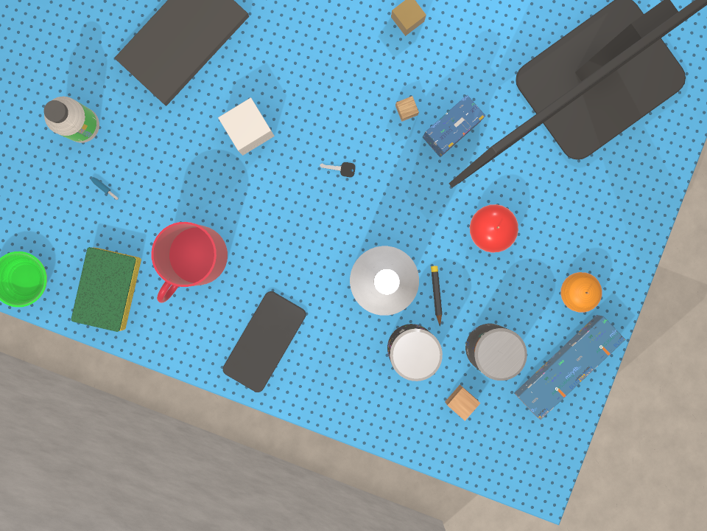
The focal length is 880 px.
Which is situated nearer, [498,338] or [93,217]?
[498,338]

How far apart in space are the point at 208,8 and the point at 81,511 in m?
0.824

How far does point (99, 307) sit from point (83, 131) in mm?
260

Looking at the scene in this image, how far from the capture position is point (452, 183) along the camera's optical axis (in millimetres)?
1170

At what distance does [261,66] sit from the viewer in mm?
1346

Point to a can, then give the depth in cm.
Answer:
[414, 352], 123.6 cm

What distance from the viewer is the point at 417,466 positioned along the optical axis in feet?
4.415

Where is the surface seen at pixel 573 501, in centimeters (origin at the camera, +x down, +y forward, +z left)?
(60.5, 225.8, -56.5)

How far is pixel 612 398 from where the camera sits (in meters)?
2.258

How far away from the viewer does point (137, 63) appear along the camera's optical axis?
1.326 m

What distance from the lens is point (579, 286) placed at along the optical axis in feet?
4.240

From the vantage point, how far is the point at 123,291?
1.307 meters

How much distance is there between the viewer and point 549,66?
133.6cm

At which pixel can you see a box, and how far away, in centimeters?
(454,125), 128.6 centimeters

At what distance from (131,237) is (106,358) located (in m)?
0.999

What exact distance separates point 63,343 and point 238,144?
3.902 feet

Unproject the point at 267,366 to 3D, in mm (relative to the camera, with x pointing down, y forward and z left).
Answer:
(154, 1338, 131)

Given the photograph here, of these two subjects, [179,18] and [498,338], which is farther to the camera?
[179,18]
